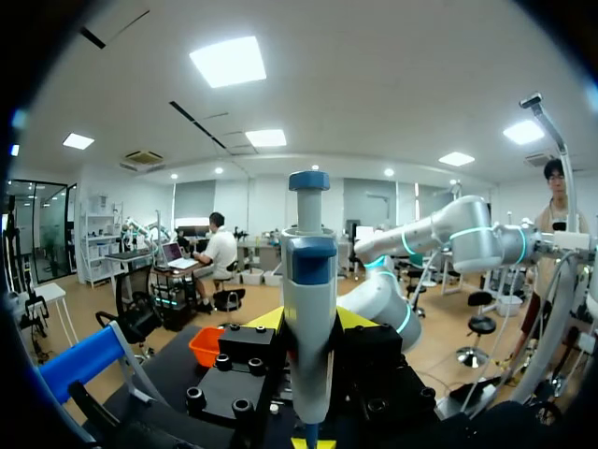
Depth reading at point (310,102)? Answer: 2.0 metres
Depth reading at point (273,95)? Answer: 1.8 metres
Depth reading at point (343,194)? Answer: 5.4 metres
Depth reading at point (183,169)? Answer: 3.9 metres
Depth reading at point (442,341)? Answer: 1.6 metres
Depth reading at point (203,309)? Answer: 2.4 metres
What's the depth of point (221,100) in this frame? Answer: 1.7 metres
